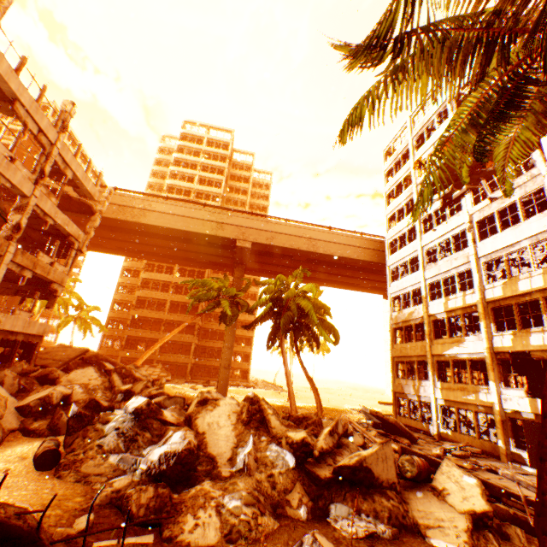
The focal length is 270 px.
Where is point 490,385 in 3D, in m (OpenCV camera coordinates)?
(12.48, 6.43, 15.76)

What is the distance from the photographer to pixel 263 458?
7.46 metres

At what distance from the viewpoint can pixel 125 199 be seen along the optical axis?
28.3m

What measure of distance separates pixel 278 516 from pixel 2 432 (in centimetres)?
895

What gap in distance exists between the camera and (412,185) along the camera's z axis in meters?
26.6

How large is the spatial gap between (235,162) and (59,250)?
47397 millimetres

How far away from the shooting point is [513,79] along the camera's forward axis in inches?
234

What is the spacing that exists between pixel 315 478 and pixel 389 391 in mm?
83603

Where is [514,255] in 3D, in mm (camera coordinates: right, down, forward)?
(15656, -1196, 17797)

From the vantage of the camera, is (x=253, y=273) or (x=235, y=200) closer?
(x=253, y=273)

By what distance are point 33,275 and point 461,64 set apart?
67.8 feet

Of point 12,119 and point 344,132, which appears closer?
point 344,132

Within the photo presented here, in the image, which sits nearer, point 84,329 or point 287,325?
point 287,325

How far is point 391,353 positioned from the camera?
2567 centimetres

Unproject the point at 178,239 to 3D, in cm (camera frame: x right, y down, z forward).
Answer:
(-1118, -396, 3209)

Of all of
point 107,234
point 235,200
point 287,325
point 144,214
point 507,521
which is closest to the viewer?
point 507,521

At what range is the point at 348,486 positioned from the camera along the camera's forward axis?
22.1ft

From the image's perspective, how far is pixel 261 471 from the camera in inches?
276

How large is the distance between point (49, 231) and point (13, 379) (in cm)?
950

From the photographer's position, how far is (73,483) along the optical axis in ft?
21.2

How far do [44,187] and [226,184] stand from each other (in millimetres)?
45195

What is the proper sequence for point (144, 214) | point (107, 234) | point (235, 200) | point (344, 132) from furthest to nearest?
point (235, 200) > point (107, 234) > point (144, 214) > point (344, 132)

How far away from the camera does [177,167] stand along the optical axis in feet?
167
